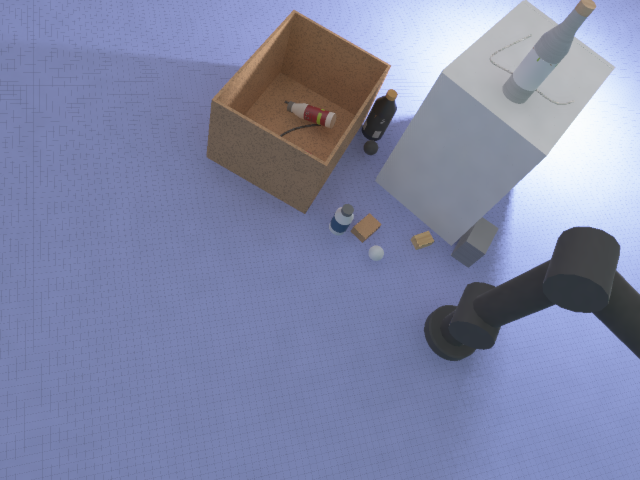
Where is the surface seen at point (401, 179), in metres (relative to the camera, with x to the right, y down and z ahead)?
(0.219, -0.162, 1.368)

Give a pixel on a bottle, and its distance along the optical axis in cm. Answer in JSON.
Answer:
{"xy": [380, 116], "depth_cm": 141.7}

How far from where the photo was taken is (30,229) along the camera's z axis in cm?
113.8

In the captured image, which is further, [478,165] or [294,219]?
[294,219]

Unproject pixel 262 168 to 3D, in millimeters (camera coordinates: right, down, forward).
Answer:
(-142, -177, 1263)

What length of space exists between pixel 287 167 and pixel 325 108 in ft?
1.258

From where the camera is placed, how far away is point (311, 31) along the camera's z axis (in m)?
1.372

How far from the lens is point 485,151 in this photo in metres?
1.135

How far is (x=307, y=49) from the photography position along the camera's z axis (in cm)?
142.4

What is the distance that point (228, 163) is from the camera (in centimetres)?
131.4

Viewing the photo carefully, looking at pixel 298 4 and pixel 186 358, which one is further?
pixel 298 4

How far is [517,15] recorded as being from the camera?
1246mm

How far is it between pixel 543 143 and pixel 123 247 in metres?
0.948

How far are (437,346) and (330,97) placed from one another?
785 millimetres

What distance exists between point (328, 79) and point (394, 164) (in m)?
0.339

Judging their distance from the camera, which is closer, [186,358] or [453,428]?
[186,358]

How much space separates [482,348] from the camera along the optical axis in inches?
44.81

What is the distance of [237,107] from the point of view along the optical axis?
1330 mm
